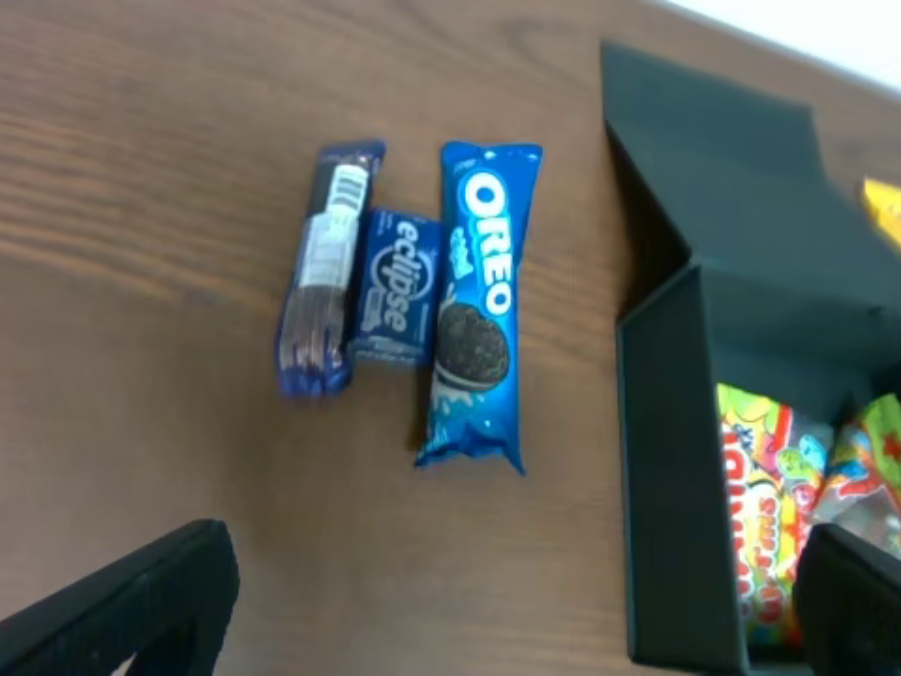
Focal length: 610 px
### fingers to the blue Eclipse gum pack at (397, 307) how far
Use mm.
215 mm

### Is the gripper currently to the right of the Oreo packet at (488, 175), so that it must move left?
yes

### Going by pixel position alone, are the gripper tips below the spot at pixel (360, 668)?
no

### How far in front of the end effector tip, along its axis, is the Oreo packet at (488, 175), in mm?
265 mm

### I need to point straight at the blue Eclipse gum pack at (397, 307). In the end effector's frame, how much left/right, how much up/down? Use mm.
left: 55 mm and down: 45 mm

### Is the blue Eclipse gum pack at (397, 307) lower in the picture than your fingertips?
no

